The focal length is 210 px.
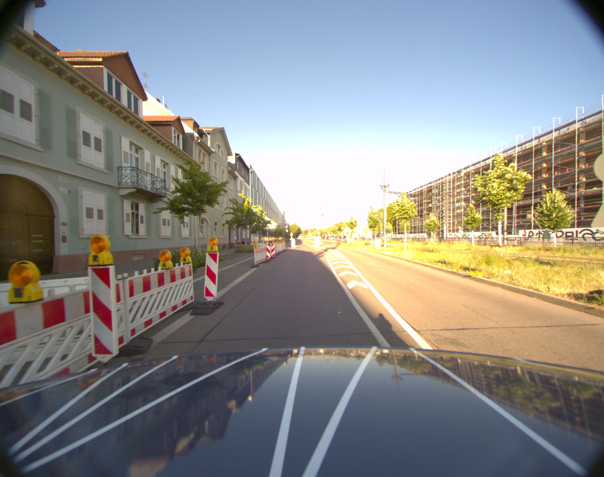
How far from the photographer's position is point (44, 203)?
328 inches

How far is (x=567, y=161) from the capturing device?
3565 centimetres

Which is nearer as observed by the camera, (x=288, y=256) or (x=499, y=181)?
(x=499, y=181)

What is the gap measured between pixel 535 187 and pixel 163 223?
223ft

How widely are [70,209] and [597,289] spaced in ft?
59.4

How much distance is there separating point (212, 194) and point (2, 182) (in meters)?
7.20

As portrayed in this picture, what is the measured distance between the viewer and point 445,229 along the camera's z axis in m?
62.0

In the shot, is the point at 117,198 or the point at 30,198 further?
the point at 117,198

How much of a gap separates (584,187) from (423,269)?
57.8m

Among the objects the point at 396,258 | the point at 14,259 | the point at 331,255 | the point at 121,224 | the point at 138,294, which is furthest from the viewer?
the point at 331,255

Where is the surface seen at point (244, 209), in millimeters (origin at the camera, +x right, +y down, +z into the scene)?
(-6522, -3526, 23512)

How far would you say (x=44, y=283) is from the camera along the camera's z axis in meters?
7.56

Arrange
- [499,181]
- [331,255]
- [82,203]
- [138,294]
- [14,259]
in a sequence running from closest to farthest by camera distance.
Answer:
[138,294] → [14,259] → [82,203] → [499,181] → [331,255]

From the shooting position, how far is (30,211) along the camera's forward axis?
311 inches

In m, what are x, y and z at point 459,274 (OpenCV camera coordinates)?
(5.68, 1.24, 7.73)

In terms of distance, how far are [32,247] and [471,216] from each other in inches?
1662

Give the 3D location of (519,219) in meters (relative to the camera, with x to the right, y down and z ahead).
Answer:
(45.34, -4.56, 44.51)

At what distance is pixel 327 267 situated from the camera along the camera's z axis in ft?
38.1

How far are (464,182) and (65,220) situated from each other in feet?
243

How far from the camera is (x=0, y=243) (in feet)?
23.3

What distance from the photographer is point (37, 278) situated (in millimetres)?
8089

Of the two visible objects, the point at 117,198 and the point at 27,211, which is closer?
the point at 27,211

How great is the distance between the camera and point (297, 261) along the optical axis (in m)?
15.2
